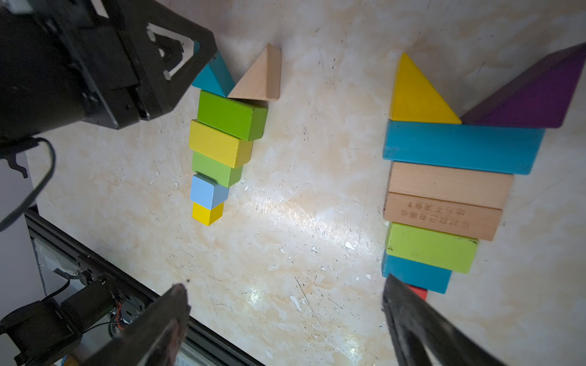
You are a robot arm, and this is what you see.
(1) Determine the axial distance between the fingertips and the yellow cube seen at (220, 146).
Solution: The yellow cube seen at (220, 146) is 133 millimeters ahead.
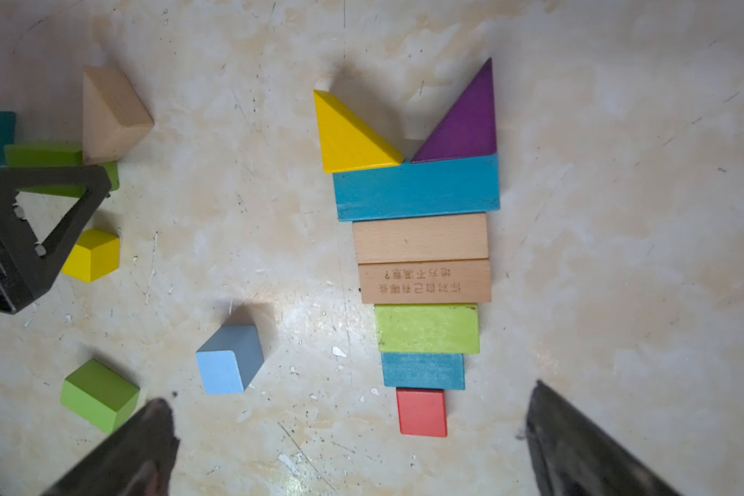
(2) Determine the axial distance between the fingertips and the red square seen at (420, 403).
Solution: The red square seen at (420, 403) is 93 millimeters ahead.
